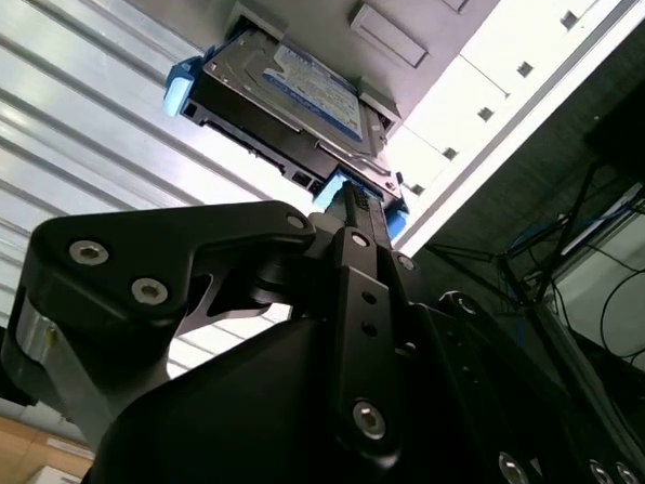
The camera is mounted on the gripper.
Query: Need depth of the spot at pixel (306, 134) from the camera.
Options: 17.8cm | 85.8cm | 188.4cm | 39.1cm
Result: 17.8cm
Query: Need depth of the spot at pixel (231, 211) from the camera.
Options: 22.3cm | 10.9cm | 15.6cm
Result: 10.9cm
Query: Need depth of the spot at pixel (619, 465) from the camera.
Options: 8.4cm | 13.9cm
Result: 8.4cm
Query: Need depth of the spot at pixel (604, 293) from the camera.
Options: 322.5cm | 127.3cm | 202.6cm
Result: 127.3cm
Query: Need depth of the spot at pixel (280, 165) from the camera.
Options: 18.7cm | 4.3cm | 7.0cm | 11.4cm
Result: 18.7cm
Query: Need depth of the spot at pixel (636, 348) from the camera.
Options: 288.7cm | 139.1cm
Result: 139.1cm
